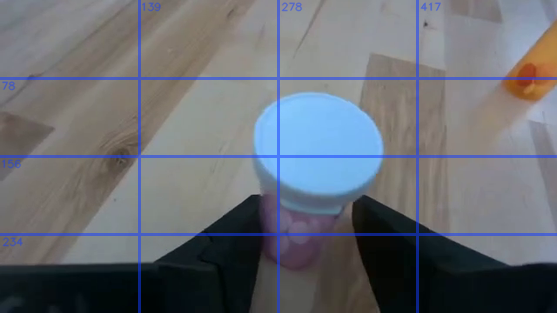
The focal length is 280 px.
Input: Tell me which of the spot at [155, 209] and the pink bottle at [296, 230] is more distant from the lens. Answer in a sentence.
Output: The spot at [155, 209] is deeper.
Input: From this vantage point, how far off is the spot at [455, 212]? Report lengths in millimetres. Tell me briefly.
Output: About 118 millimeters from the camera.
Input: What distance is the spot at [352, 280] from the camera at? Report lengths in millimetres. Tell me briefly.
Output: 101 millimeters from the camera.
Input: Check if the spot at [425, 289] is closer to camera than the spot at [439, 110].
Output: yes
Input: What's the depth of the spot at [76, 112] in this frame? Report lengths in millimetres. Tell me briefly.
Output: Somewhere near 135 millimeters.
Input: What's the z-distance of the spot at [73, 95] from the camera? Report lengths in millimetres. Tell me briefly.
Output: Roughly 141 millimeters.
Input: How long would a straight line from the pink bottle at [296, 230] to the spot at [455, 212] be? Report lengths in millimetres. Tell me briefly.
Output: roughly 81 millimeters
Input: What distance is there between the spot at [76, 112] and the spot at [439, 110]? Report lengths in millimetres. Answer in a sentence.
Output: It's about 186 millimeters.
